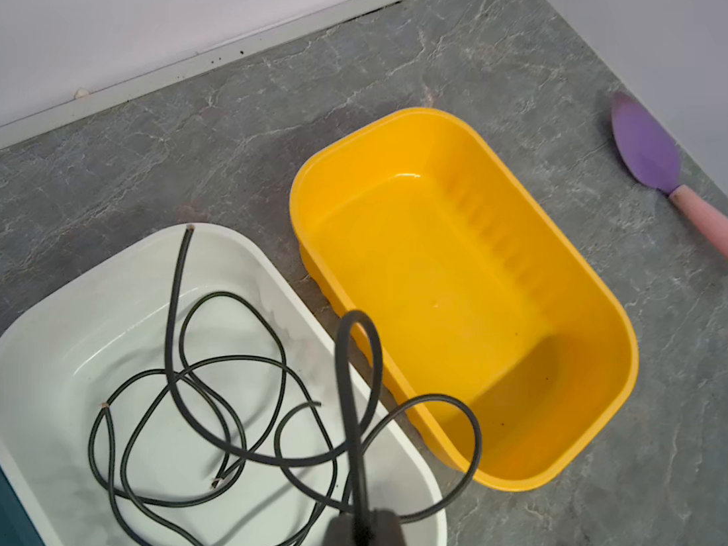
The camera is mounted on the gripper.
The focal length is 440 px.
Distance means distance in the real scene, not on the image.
The estimated distance from point column 244, row 290 to point column 546, row 234 is 22 cm.
Point column 318, row 10 lies at roughly 47 cm from the camera.
When point column 546, row 234 and point column 67, row 505 are compared by camera distance, the farther is point column 546, row 234.
Comparing point column 300, row 353 and point column 19, row 508, the smaller distance from the camera belongs to point column 19, row 508.
Point column 236, row 255 sits 28 cm from the camera.
From the lens, point column 244, row 290 is about 32 cm away.
